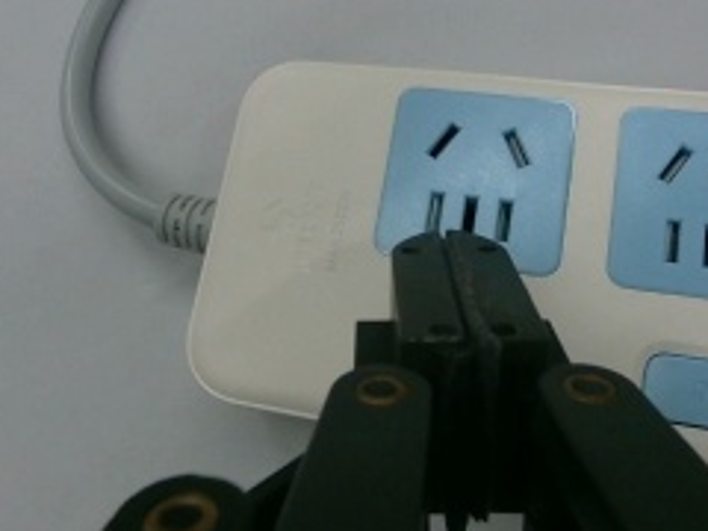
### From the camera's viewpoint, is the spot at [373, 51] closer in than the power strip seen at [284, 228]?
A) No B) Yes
A

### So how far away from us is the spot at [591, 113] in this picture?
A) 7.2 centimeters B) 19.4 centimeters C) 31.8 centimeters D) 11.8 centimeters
D

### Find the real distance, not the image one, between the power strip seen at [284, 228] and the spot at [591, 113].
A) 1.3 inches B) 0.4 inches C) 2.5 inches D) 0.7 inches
C

